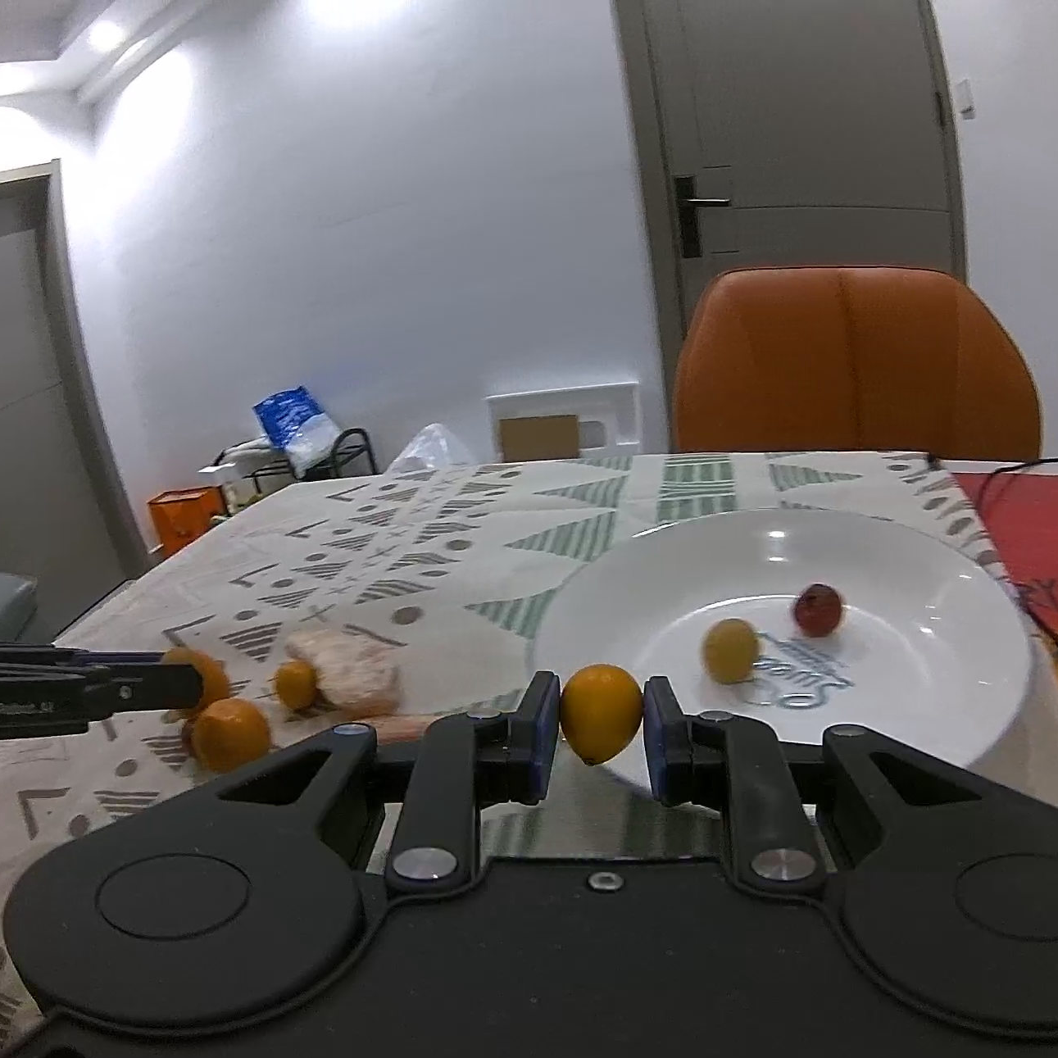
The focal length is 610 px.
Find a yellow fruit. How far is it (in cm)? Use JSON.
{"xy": [732, 649], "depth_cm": 24.7}
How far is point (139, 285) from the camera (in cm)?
182.6
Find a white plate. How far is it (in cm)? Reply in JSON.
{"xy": [927, 660], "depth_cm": 23.6}
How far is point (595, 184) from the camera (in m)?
1.465
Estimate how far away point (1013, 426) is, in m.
0.620
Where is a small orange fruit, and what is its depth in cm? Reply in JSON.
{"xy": [230, 734], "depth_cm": 22.1}
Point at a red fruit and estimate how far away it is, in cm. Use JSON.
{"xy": [818, 612], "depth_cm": 26.4}
